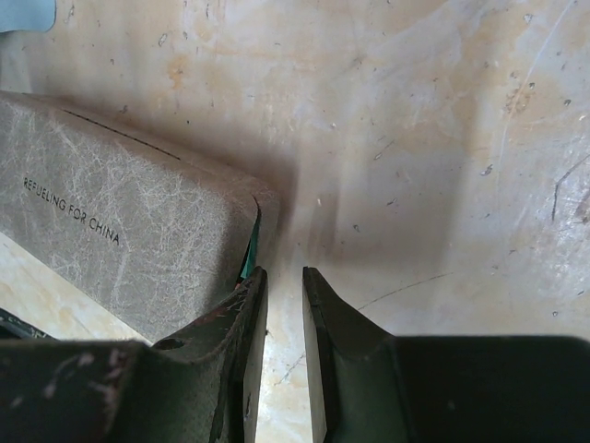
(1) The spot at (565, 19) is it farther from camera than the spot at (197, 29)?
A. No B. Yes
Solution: A
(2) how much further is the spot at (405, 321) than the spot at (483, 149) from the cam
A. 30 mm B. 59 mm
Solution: A
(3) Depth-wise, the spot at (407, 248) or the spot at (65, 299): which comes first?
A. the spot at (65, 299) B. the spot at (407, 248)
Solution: B
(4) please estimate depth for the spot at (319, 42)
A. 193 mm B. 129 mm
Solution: B
